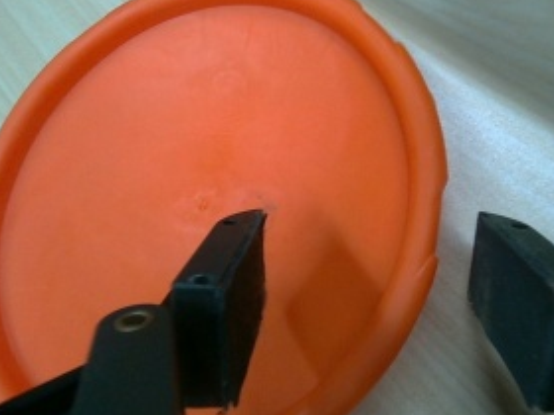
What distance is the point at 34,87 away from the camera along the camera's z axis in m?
0.162

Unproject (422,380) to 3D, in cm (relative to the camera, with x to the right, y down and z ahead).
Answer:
(3.7, 4.4, 10.5)

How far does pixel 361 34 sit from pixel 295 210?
0.053 meters

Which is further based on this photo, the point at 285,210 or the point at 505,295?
the point at 285,210

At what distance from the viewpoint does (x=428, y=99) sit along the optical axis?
105 mm

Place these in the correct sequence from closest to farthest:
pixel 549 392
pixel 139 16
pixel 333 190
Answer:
pixel 549 392 → pixel 333 190 → pixel 139 16

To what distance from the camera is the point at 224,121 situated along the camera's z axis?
0.466ft

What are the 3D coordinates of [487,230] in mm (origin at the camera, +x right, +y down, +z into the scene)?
(41, 4, 80)

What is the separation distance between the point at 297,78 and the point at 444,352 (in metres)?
0.089

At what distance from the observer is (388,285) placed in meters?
0.101

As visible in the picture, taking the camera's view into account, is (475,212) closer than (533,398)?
No

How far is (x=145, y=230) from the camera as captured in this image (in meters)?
0.142

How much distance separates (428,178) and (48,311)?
0.120 m

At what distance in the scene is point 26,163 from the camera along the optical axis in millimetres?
161

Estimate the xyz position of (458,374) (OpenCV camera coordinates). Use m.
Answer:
(0.045, 0.042, 0.102)

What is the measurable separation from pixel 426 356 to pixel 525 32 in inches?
3.86

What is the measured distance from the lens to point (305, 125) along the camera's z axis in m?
0.130

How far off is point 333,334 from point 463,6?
0.354 feet

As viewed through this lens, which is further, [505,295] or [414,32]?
[414,32]

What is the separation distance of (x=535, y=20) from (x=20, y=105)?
172mm

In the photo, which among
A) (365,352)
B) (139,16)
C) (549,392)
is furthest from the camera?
(139,16)

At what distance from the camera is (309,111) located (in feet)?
0.425

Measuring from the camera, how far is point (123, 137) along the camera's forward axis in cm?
15.3
